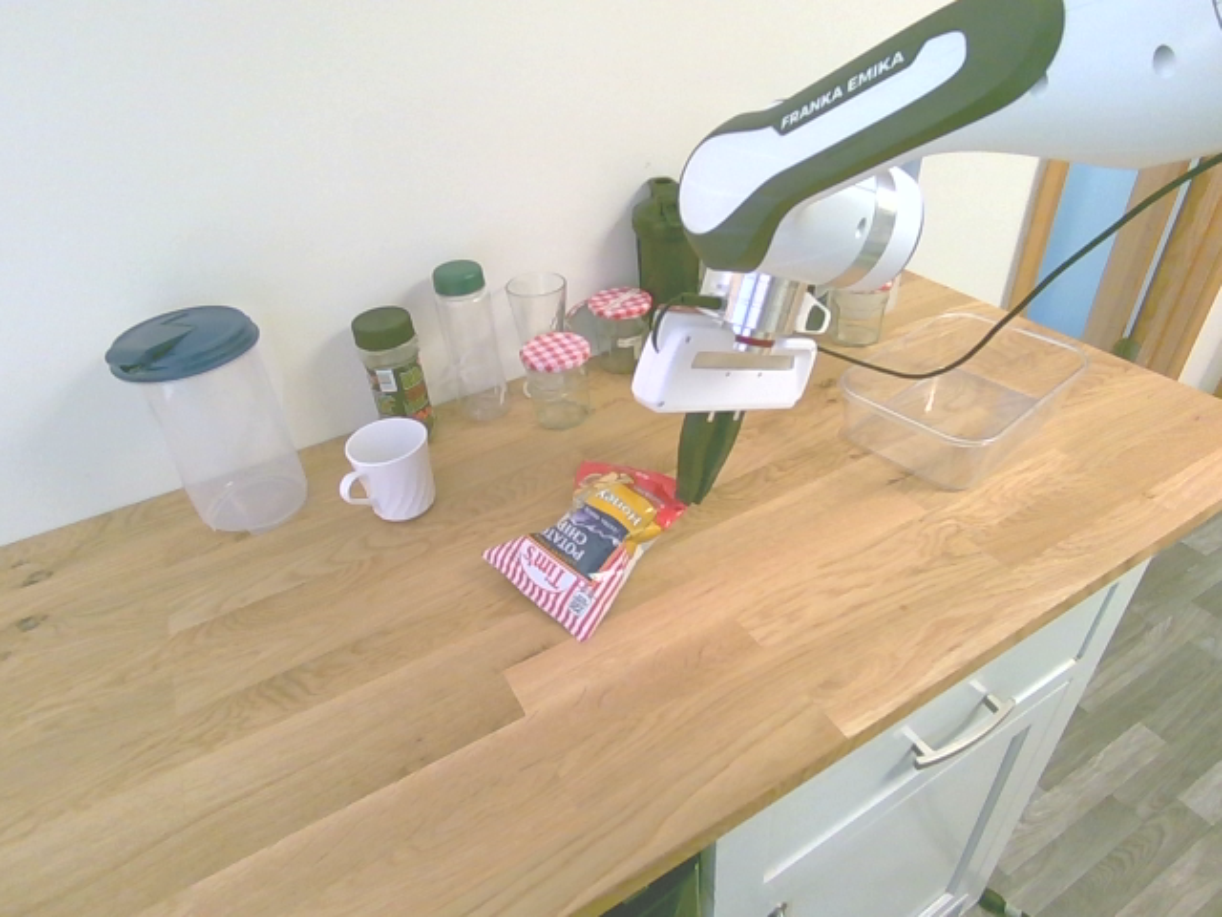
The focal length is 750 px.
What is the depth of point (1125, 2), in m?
0.32
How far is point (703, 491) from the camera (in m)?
0.72
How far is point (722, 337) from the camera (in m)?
0.62
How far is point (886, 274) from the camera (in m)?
0.53
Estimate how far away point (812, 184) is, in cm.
42.8
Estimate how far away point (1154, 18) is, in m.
0.31
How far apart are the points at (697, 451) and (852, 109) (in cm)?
33.2
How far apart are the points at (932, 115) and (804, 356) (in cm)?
34.2
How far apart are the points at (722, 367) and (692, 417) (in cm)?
5.5
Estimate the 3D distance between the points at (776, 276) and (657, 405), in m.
0.14
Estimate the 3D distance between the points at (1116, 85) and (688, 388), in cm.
34.9
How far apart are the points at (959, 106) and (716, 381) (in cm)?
31.1
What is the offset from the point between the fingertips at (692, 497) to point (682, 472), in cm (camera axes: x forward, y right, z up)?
-2.0, -1.1, 2.4
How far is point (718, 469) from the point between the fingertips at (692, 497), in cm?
3.8
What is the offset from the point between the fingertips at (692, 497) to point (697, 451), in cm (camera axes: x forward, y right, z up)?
-4.2, 0.1, 4.3
